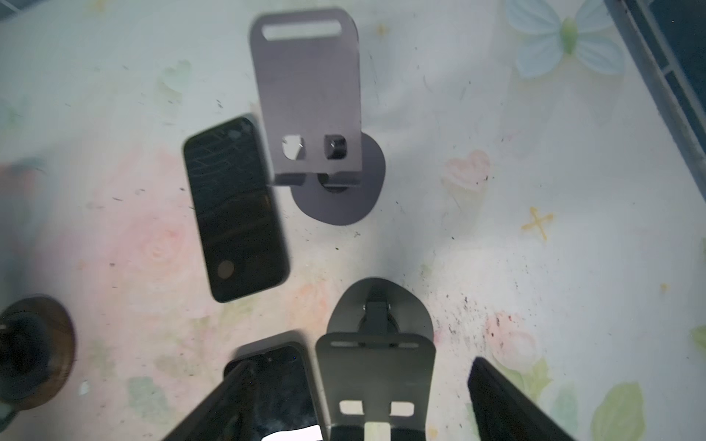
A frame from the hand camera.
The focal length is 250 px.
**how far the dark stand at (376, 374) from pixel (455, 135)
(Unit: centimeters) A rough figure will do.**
19

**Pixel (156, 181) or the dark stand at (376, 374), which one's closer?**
dark stand at (376, 374)

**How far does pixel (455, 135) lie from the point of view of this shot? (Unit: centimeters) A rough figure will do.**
21

